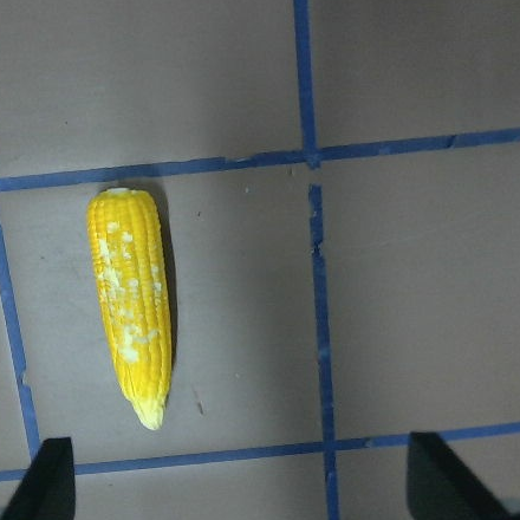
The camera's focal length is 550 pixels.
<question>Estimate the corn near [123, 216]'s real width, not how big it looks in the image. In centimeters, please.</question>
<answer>5 cm.</answer>
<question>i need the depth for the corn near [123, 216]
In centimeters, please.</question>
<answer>36 cm.</answer>
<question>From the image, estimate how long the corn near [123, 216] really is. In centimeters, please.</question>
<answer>18 cm.</answer>
